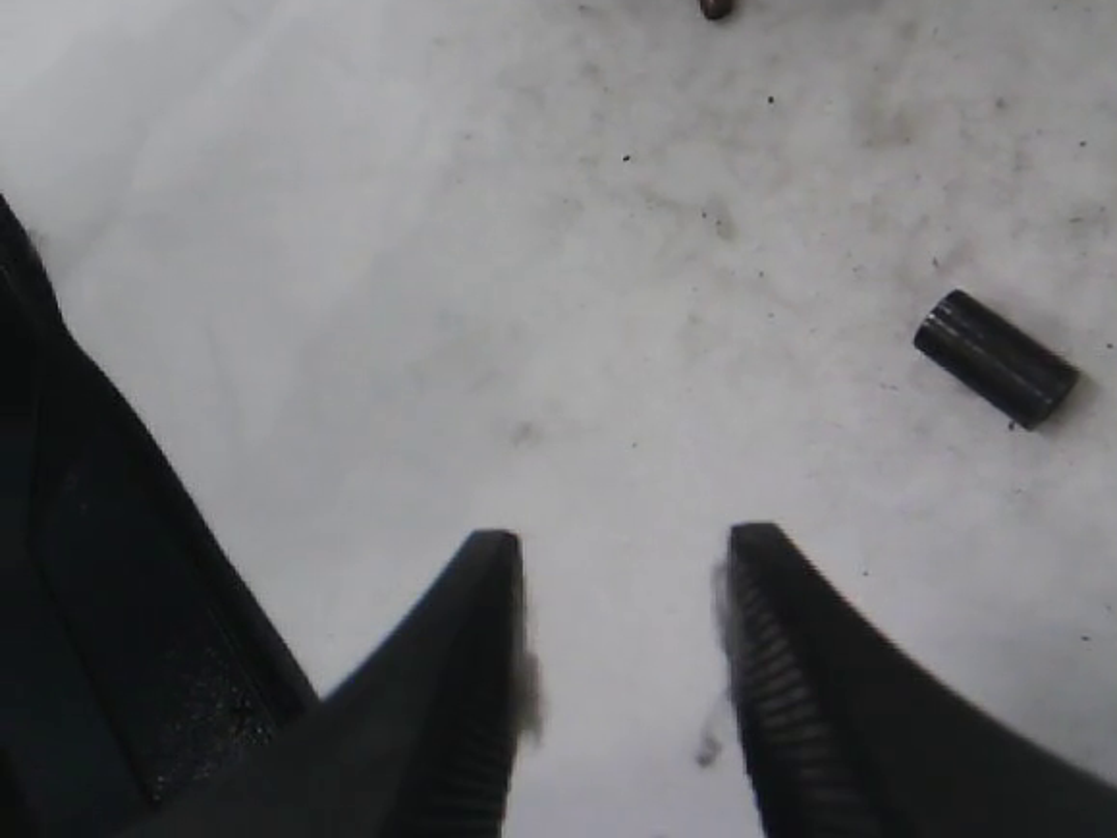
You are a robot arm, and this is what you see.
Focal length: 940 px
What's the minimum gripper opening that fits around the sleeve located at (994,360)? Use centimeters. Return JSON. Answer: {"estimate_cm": 1.7}
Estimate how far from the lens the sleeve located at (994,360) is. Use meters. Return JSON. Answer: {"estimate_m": 0.222}
